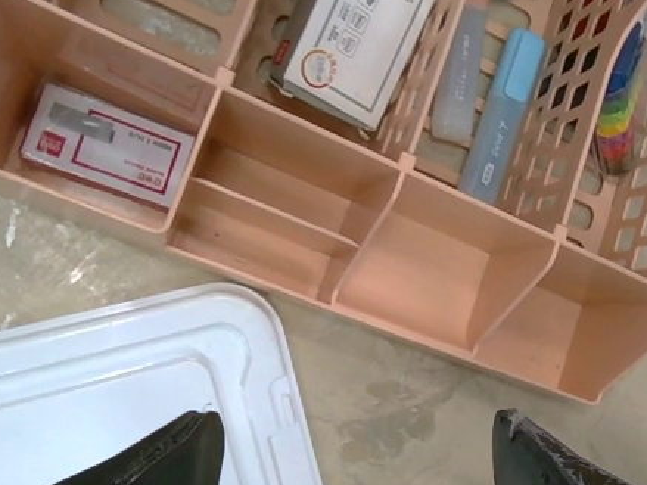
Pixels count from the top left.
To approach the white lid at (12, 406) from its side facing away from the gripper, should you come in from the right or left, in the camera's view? left
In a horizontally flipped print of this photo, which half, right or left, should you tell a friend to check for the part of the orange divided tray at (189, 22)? right
